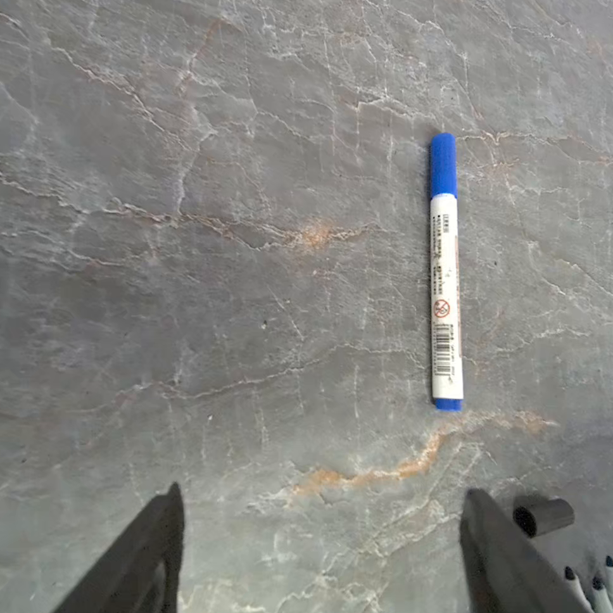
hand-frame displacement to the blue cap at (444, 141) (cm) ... right by 7.6, then up by 4.4, then forward by 17.8
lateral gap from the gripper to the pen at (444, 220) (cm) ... right by 7.2
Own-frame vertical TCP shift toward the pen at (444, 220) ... up
